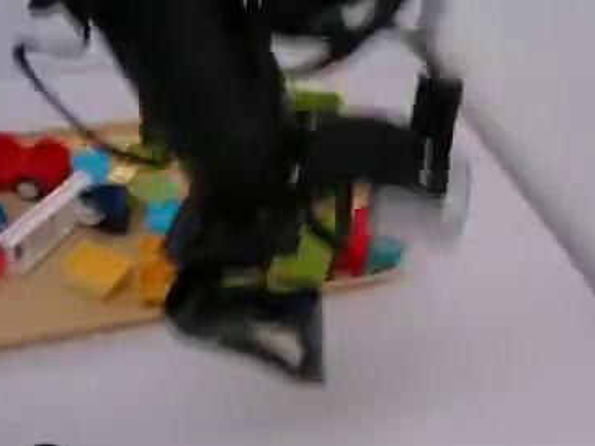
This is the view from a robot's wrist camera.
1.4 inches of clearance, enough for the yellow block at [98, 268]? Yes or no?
No.
